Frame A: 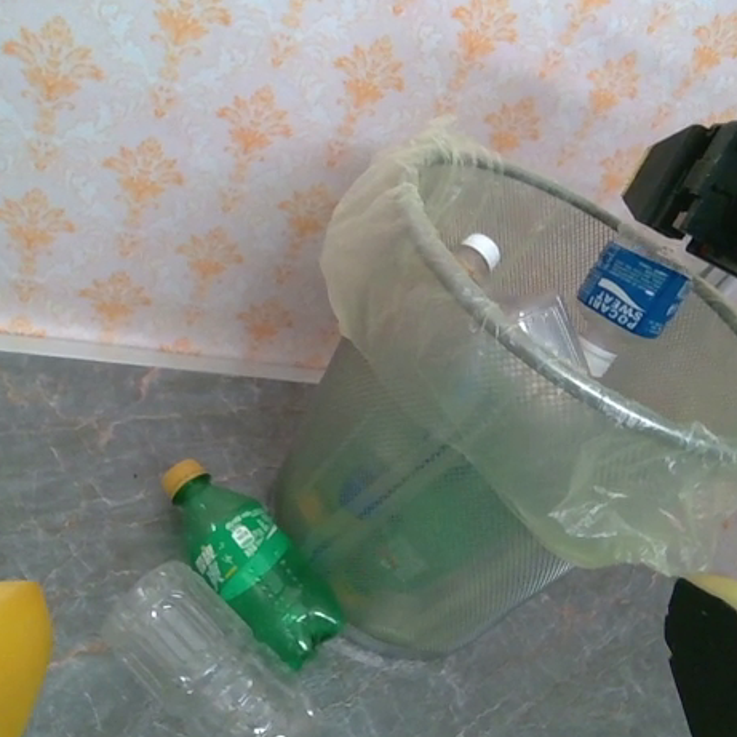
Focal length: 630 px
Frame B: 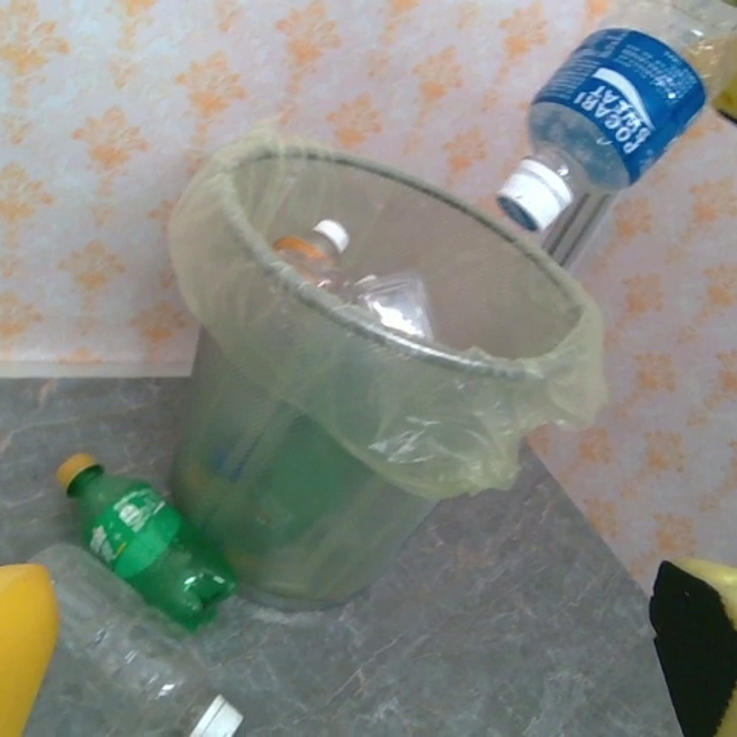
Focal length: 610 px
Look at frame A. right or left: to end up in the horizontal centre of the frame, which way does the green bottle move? Right.
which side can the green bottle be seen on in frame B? Left.
